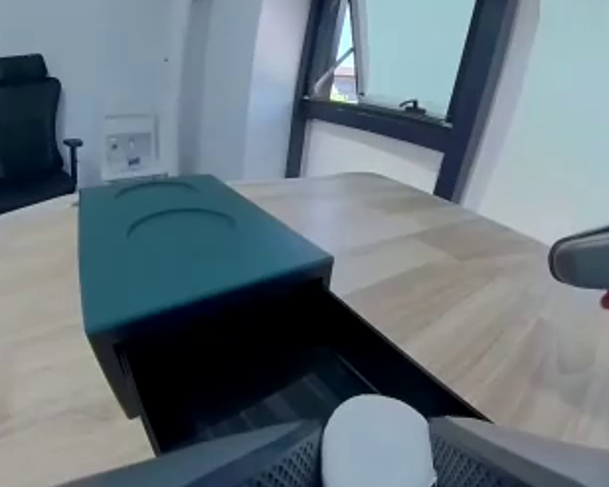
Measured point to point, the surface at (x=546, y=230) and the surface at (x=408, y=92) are 97 centimetres apart.
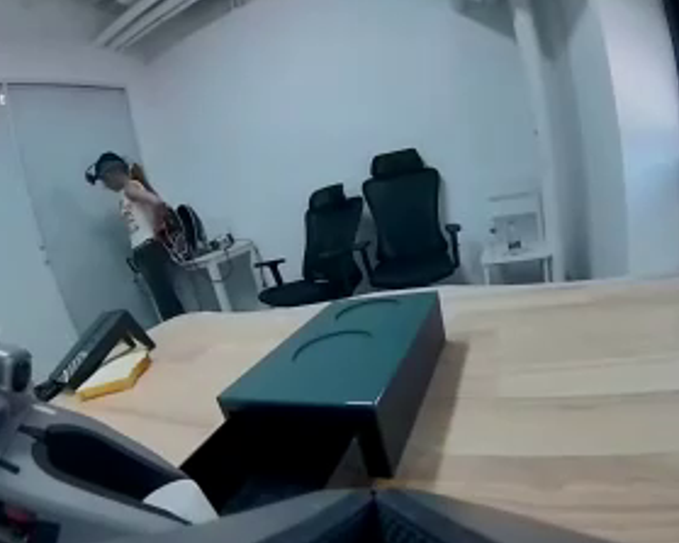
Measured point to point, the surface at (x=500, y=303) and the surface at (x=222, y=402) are 42 centimetres apart.
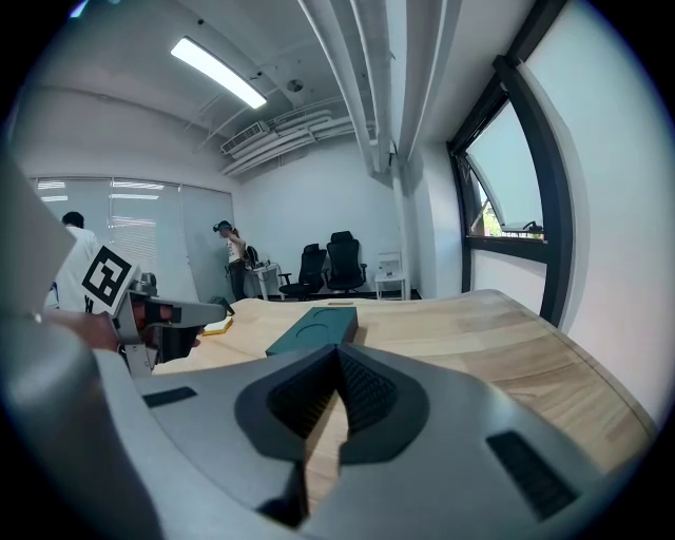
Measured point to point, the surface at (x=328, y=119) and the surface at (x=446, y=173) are 188 centimetres apart.
